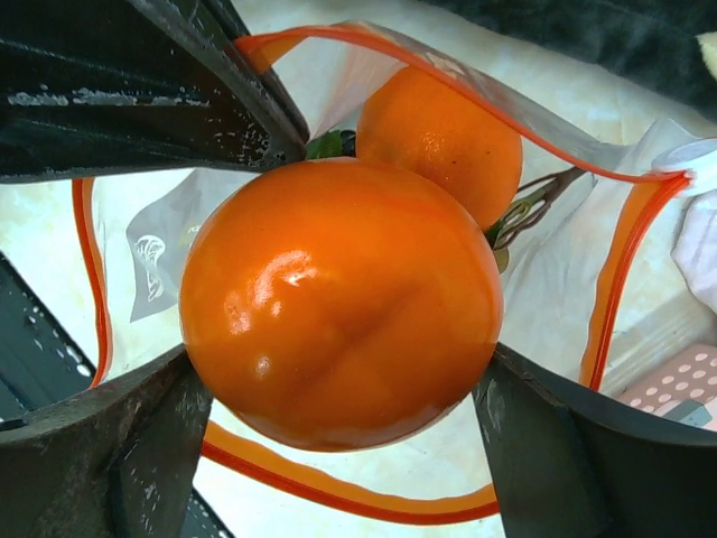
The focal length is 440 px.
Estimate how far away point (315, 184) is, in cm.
9.9
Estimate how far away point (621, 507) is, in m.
0.06
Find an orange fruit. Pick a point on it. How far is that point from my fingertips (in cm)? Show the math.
Where the fingertips would meet: pixel (347, 332), depth ≈ 14.9 cm
Orange fruit: pixel (342, 296), depth ≈ 9.2 cm
Forward = object depth - fingertip depth = 9.2 - 14.9 = -5.7 cm
Right of the fingertips ≈ 0.0 cm
Down from the fingertips ≈ -1.5 cm
Distance = √(forward² + right² + down²) = √((-5.7)² + 0.0² + (-1.5)²) = 5.9 cm
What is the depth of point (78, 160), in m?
0.10
